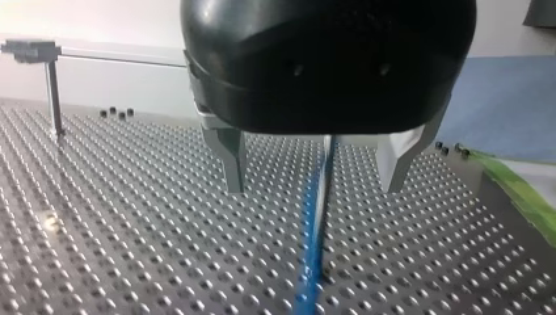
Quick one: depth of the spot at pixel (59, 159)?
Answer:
It's roughly 43.5 cm from the lens.
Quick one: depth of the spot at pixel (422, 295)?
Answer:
It's roughly 26.7 cm from the lens.
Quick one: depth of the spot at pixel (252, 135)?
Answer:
It's roughly 59.2 cm from the lens.
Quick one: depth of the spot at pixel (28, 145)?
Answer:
It's roughly 46.8 cm from the lens.
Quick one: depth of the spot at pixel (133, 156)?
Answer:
It's roughly 46.4 cm from the lens.
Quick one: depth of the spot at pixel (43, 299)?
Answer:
It's roughly 22.9 cm from the lens.
